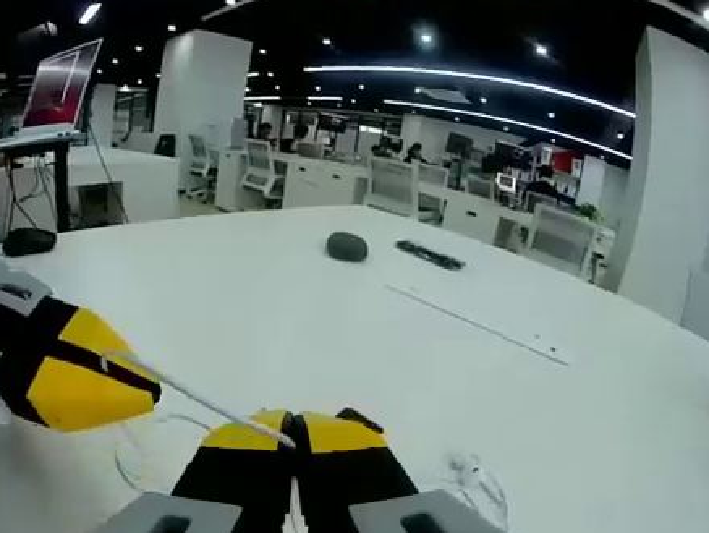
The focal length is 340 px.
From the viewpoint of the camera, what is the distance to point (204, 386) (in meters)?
0.233

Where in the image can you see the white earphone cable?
(203,400)

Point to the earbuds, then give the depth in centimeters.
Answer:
(473, 477), 20.0 centimeters

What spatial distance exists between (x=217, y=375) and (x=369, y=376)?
0.132 meters

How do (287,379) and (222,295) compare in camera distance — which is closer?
(287,379)

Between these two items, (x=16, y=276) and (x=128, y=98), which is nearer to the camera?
(x=16, y=276)

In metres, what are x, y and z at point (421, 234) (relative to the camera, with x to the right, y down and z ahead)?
(0.190, -0.090, 0.948)

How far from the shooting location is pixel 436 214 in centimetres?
249.4

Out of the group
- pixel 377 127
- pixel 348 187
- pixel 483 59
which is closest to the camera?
pixel 348 187

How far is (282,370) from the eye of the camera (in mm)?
278

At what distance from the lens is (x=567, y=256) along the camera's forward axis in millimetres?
1860

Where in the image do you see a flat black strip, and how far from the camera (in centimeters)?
(433, 258), 69.5 centimeters

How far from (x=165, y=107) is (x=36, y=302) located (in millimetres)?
5121

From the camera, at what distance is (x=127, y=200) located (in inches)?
66.82

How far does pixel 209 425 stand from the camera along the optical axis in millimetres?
199

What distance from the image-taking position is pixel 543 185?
3.845 metres

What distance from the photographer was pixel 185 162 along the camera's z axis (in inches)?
157.00

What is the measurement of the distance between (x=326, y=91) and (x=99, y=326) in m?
5.719

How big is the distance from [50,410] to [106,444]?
0.109 meters

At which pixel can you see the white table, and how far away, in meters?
[264, 318], 0.352 meters

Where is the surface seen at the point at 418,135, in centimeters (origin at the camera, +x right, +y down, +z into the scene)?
(111.7, -214.6, 533.6)
